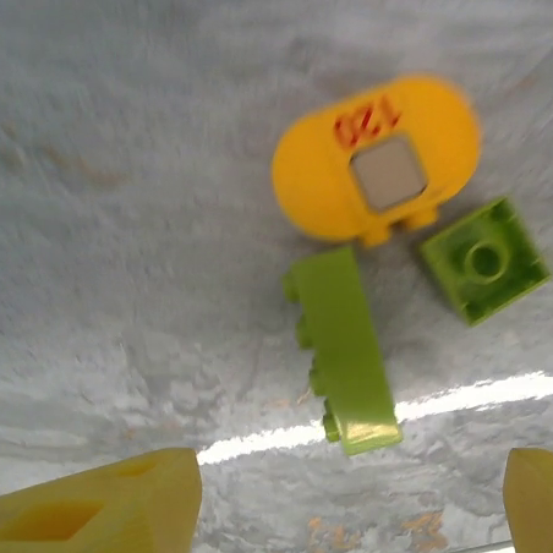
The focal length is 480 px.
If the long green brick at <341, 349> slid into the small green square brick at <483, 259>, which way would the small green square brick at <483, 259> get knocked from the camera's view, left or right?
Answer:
right
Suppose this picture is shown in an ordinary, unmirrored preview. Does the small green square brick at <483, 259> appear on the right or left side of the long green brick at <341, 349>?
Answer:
right
